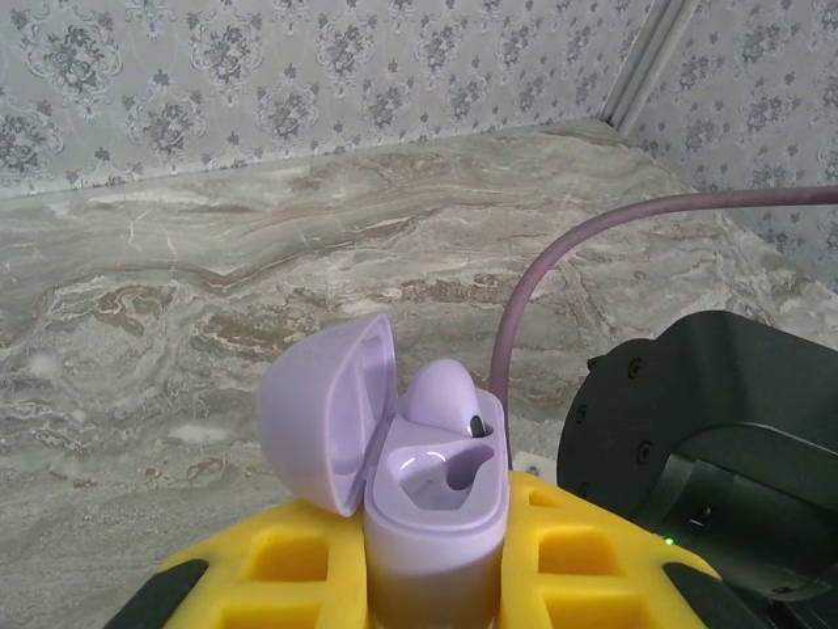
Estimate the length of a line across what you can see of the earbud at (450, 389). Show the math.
True span ~ 1.2 cm
Opposite edges: (441, 428), (458, 362)
Span in the image = sqrt((458 - 441)**2 + (428 - 362)**2) = 68 px
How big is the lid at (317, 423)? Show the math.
True span ~ 2.9 cm
Opposite edges: (293, 489), (357, 319)
Span in the image = sqrt((357 - 293)**2 + (489 - 319)**2) = 182 px
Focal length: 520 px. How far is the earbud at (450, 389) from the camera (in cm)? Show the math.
Depth = focal length * true span / span in the image = 520 * 1.2 / 68 = 9.2 cm
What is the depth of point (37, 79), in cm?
38.8
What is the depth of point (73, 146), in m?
0.433
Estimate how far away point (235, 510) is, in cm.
29.3
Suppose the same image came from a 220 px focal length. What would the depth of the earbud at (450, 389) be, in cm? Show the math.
Depth = focal length * true span / span in the image = 220 * 1.2 / 68 = 3.9 cm
